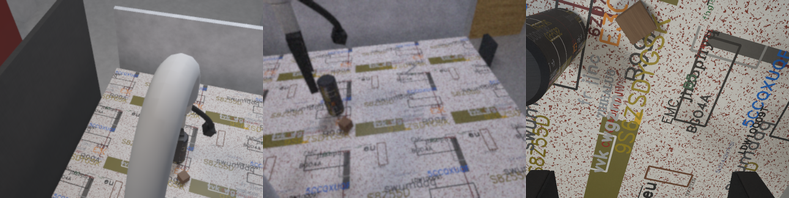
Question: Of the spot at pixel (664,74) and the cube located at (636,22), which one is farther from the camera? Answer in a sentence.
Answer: I think the spot at pixel (664,74).

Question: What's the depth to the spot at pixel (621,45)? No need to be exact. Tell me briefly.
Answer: Roughly 28 centimeters.

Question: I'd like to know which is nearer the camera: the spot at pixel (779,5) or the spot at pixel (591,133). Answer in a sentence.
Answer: That would be the spot at pixel (779,5).

